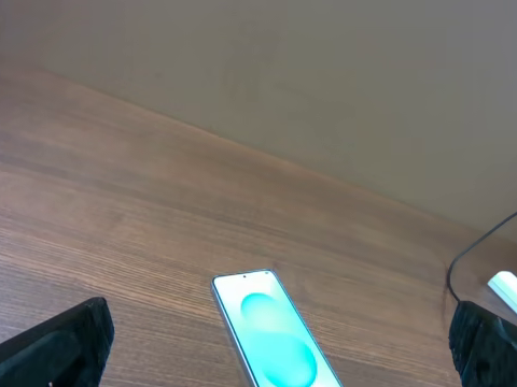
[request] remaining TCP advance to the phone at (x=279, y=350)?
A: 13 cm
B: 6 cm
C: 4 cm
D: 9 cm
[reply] A
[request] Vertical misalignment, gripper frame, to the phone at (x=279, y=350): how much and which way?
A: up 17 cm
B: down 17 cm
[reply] B
